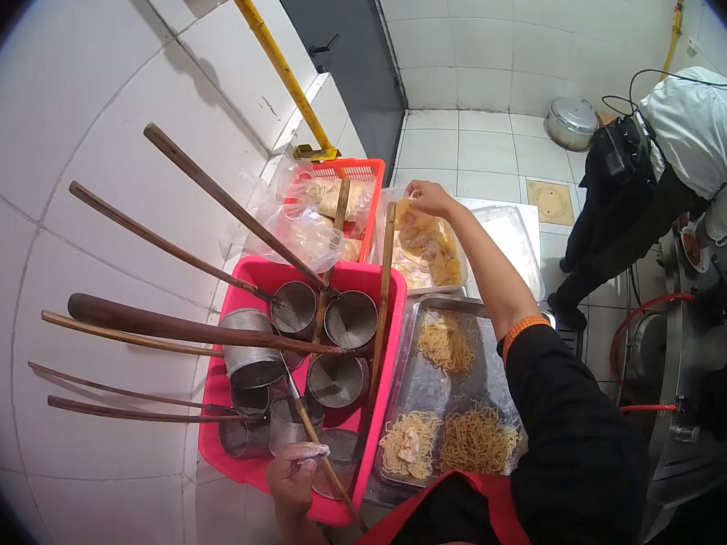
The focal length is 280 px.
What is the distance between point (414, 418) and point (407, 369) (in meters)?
0.099

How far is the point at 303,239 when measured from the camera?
0.466m

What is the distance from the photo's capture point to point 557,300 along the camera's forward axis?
42.02 inches

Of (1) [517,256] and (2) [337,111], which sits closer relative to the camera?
(1) [517,256]

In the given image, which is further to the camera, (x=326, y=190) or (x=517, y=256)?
(x=326, y=190)

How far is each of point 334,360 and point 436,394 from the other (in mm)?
213

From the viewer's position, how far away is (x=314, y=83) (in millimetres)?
698

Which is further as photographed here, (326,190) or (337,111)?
(337,111)

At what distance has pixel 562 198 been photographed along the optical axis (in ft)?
4.193

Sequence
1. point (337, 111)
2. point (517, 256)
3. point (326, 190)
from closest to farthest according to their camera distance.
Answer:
point (517, 256)
point (326, 190)
point (337, 111)

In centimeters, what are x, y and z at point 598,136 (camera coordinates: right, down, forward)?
(59.3, -34.7, 45.8)

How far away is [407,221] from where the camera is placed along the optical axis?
0.588 meters

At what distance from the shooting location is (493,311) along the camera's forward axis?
0.367m

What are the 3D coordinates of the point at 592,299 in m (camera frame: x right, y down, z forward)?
(1.143, 0.135, 1.055)

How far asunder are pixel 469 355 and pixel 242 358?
1.311ft

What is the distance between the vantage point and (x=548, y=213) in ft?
4.256

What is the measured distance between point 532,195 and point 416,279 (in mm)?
1253

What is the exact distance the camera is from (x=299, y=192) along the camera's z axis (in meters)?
0.640

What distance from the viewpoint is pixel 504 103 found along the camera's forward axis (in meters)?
1.505

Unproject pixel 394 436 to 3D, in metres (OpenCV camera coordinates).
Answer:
(0.056, 0.297, 0.446)

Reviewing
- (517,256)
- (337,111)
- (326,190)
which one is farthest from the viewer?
(337,111)

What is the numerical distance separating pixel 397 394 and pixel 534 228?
17.86 inches

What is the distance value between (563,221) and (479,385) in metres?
1.247
